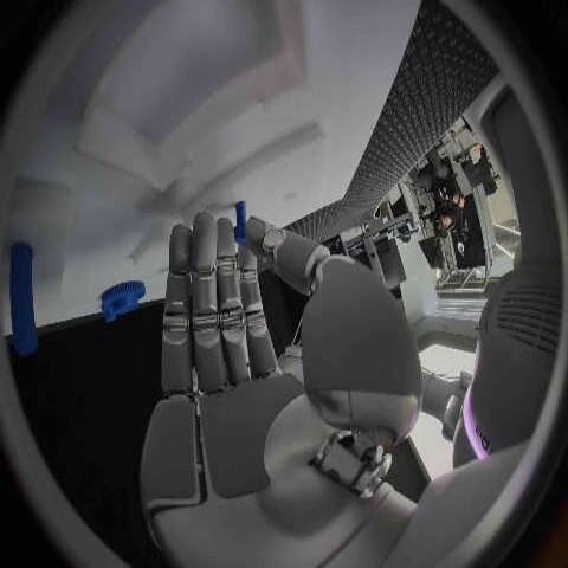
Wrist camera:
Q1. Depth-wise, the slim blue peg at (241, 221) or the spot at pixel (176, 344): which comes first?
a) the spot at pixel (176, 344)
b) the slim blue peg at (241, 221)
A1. a) the spot at pixel (176, 344)

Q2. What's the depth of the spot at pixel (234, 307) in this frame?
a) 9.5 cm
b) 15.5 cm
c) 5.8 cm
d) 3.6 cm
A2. a) 9.5 cm

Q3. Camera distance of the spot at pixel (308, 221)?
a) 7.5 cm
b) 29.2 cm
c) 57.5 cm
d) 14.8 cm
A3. b) 29.2 cm

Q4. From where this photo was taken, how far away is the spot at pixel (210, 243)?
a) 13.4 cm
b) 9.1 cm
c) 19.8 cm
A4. b) 9.1 cm

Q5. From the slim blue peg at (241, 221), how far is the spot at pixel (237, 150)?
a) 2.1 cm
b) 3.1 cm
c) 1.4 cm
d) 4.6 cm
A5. d) 4.6 cm

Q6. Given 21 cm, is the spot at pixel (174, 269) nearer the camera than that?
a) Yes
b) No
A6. a) Yes

